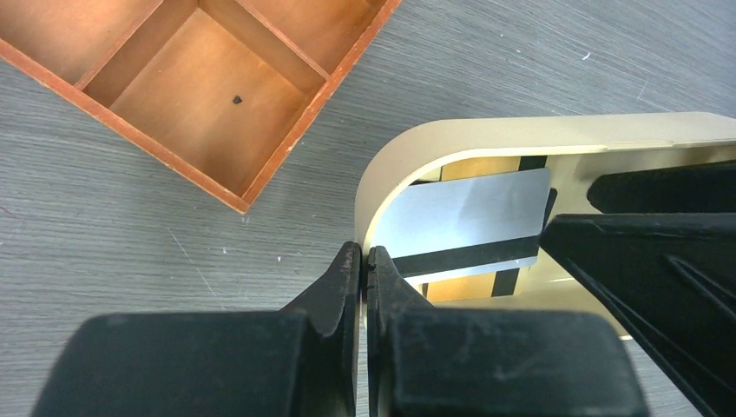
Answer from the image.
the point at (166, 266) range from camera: 221 mm
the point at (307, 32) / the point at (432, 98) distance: 105 mm
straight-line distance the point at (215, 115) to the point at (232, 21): 54 mm
